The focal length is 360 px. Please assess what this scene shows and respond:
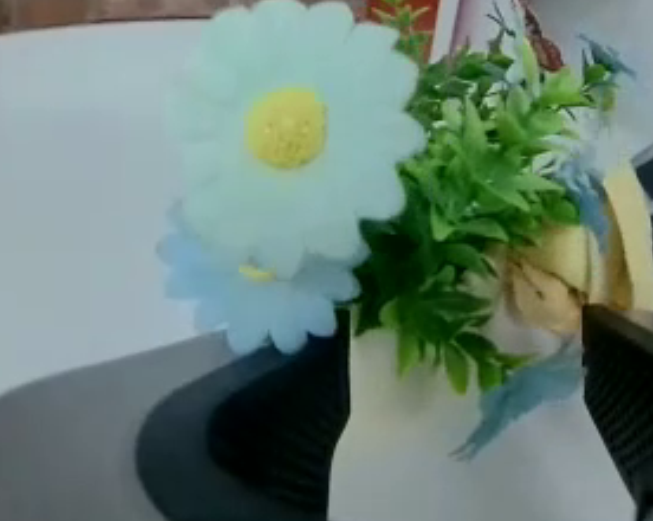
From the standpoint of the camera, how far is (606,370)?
69mm

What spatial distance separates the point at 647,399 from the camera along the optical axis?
54mm

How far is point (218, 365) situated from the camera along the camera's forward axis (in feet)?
0.221

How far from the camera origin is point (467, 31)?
0.354m

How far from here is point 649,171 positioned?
0.371 feet

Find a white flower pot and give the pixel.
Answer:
(479, 517)

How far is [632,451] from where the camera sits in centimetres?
6.2

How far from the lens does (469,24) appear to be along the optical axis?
34.5 centimetres

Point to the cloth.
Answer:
(625, 256)

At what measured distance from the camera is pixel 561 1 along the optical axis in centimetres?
41.3
